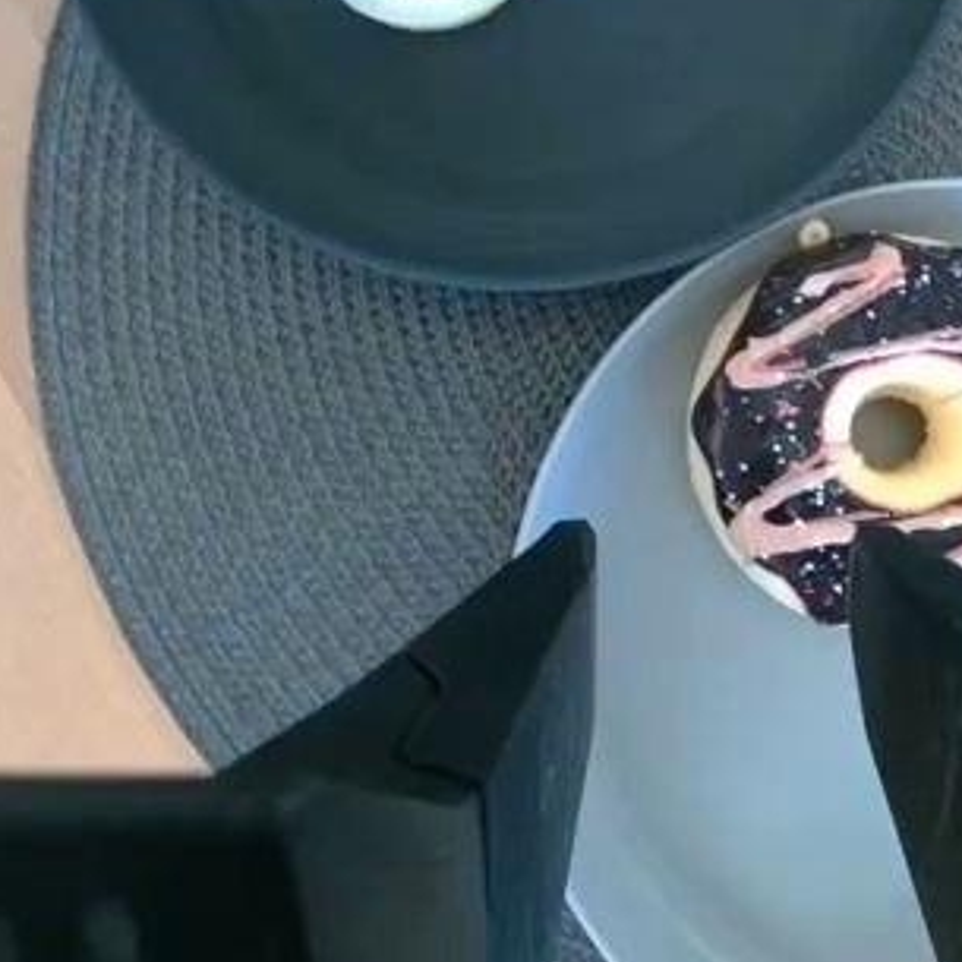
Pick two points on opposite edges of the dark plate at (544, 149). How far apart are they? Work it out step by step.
True size ≈ 16.3 cm
Opposite edges: (121, 69), (913, 69)
Apparent size = 913 - 121 = 792 px
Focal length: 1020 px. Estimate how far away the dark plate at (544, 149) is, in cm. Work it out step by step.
Distance = focal length * true size / apparent size = 1020 * 16.3 / 792 = 21.0 cm
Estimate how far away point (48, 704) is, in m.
0.22
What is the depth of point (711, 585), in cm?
22.4
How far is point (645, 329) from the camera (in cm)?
21.0
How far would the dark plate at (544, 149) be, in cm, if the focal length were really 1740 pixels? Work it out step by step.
Distance = focal length * true size / apparent size = 1740 * 16.3 / 792 = 35.8 cm
